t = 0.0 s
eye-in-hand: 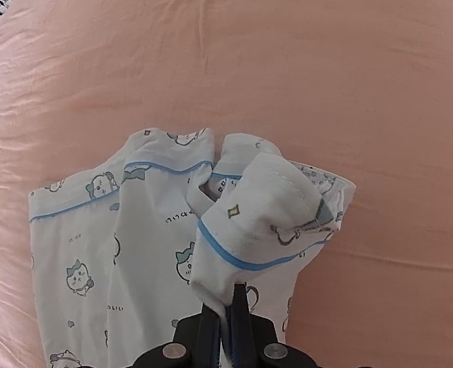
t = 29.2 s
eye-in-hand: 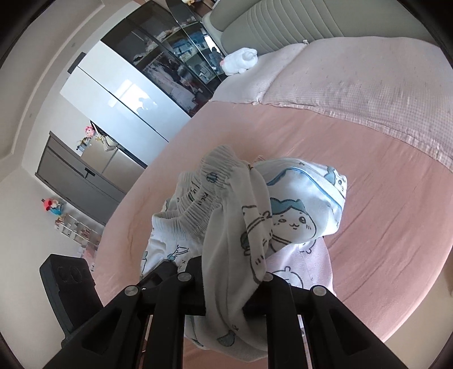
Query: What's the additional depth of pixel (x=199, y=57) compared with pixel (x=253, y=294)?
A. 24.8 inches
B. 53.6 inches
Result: B
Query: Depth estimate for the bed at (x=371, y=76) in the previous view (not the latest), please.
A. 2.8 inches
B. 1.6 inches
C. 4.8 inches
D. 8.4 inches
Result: D
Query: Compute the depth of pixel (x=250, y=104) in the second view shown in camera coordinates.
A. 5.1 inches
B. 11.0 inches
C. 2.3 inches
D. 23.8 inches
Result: D
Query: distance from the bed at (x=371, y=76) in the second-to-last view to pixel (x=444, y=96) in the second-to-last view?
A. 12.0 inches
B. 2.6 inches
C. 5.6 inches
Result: B
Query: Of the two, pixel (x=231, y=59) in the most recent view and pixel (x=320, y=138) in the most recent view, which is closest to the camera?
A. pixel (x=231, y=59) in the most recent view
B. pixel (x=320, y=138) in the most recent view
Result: B
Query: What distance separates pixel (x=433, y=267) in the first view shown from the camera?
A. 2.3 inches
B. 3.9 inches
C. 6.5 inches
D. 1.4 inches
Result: C
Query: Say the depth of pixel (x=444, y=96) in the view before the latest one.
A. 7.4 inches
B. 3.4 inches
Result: A
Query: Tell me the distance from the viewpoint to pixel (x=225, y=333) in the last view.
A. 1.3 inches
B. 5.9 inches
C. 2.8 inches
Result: C
